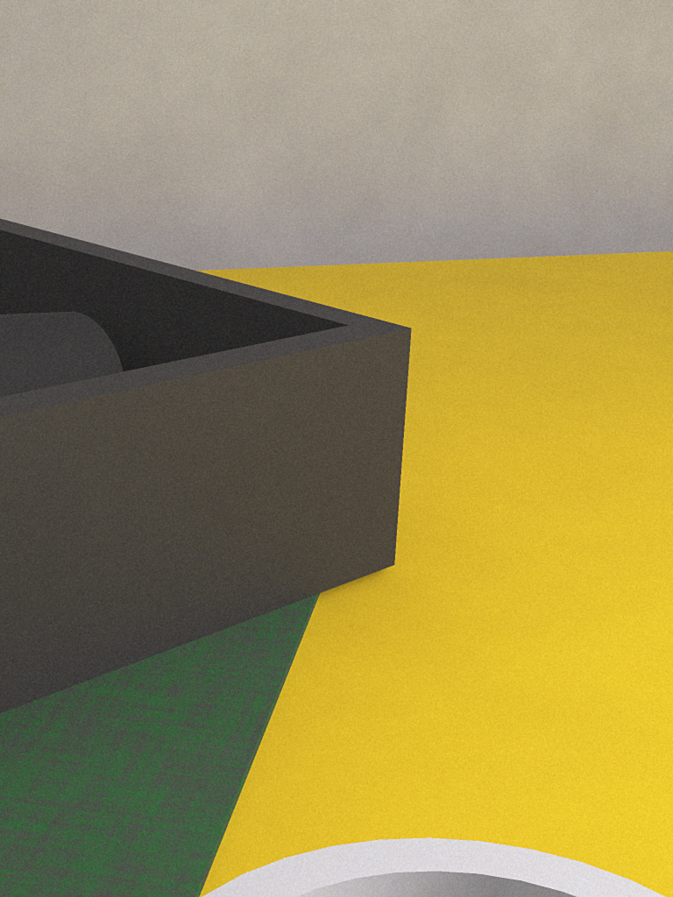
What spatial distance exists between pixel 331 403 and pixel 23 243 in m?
0.172

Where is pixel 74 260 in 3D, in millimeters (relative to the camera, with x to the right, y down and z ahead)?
(-90, -65, 544)

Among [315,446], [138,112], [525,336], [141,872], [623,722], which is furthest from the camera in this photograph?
[138,112]

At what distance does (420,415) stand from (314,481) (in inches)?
8.07

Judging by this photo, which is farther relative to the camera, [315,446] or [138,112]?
[138,112]

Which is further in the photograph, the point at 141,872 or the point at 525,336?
the point at 525,336

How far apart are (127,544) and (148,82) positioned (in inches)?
22.71

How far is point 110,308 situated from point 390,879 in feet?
1.055

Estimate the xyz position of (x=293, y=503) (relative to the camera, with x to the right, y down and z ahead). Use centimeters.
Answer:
(-1.2, 1.5, 44.3)

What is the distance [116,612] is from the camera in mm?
403

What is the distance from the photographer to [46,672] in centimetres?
39.0

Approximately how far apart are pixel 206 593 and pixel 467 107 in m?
0.655

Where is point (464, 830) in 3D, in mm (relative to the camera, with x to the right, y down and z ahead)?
(28, 85, 349)

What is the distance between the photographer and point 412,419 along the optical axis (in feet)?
2.105

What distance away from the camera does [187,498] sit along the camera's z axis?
1.350ft

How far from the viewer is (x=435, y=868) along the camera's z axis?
24.9 centimetres

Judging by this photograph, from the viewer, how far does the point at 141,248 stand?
3.122 ft

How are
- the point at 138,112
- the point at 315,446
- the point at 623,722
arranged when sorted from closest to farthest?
the point at 623,722 < the point at 315,446 < the point at 138,112

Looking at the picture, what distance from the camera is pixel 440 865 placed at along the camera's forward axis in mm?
249

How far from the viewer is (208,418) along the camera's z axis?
0.410 m

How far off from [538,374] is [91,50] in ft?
1.161

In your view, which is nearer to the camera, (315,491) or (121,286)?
(315,491)

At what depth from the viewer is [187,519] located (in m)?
0.413
